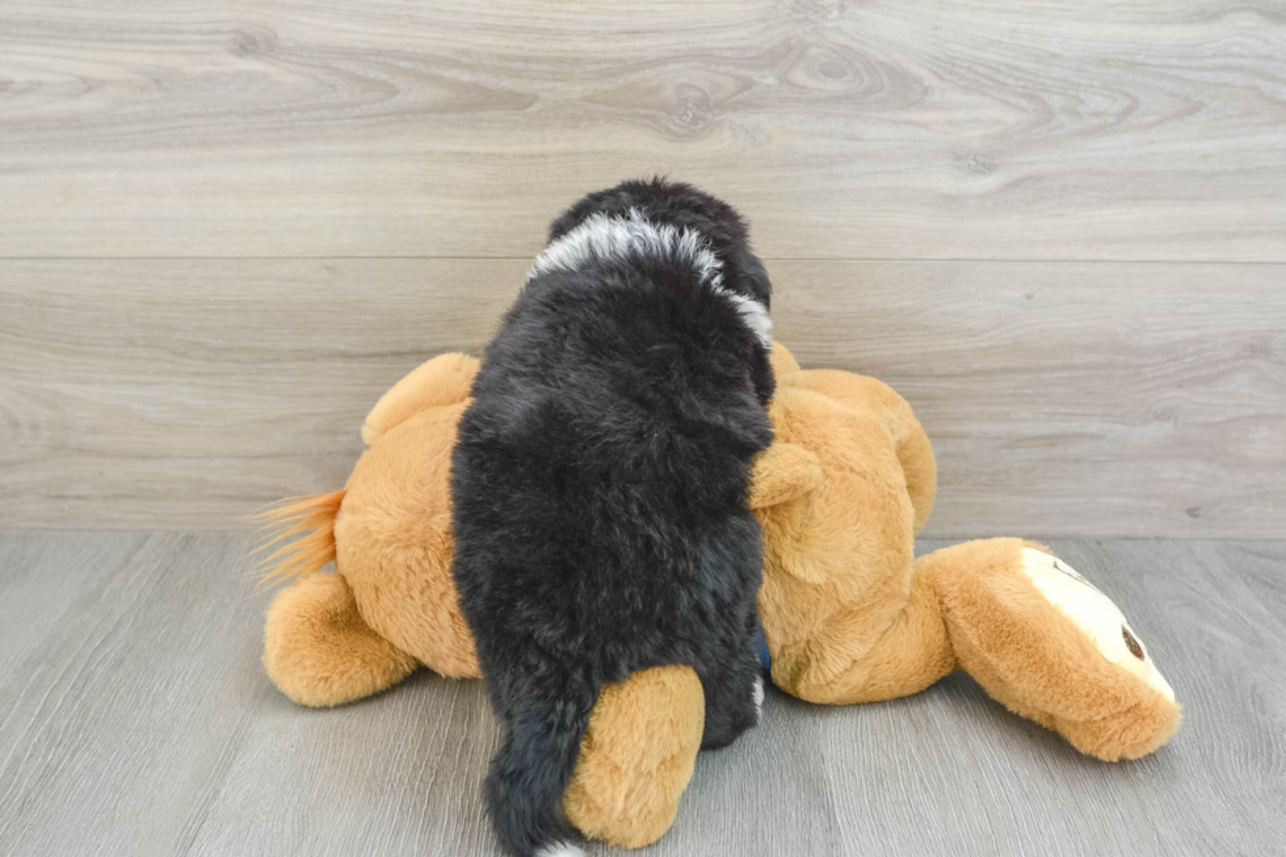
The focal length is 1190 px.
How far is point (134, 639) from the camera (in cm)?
89.6
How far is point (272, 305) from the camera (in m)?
0.96
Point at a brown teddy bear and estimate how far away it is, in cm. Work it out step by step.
Position in the image: (808, 595)
Opposite edges: (270, 562), (1130, 627)
Size in pixels = sqrt((1130 - 270)^2 + (627 - 562)^2) = 862 px
Physical size: about 56.0 cm
Depth = focal length * physical size / size in pixels = 1190 * 56.0 / 862 = 77.3 cm
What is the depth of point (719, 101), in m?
0.89
